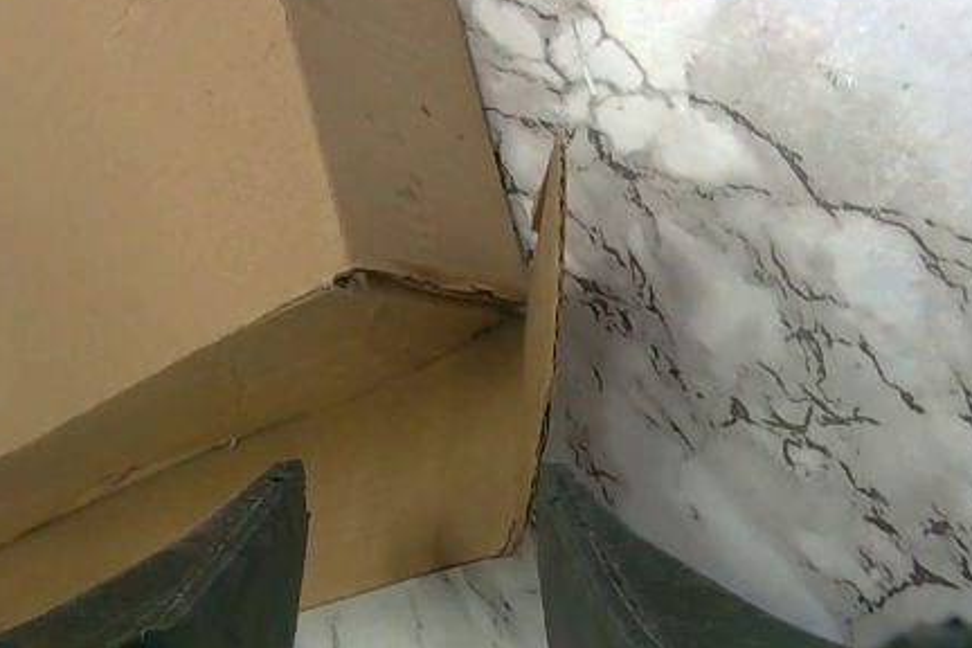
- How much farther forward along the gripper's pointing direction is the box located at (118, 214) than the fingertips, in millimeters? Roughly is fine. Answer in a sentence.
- Measured along the approach axis, the fingertips are short of the box by 51 mm.
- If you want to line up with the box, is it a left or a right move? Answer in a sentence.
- To line up with the box, the gripper must shift left.
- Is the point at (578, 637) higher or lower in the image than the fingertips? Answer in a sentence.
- The point at (578, 637) is lower in the image.
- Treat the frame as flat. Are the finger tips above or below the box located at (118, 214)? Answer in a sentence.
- In the frame, the finger tips are below the box located at (118, 214).
